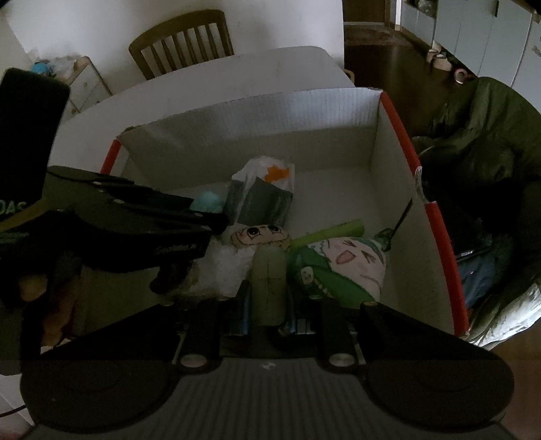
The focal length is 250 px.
Does the gap between the lens and the wooden chair exceed 200 cm? Answer yes or no.
Answer:
no
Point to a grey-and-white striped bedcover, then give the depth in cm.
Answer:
no grey-and-white striped bedcover visible
Check whether the camera can see a white table. Answer yes or no.
Answer:
yes
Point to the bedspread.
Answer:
bedspread not found
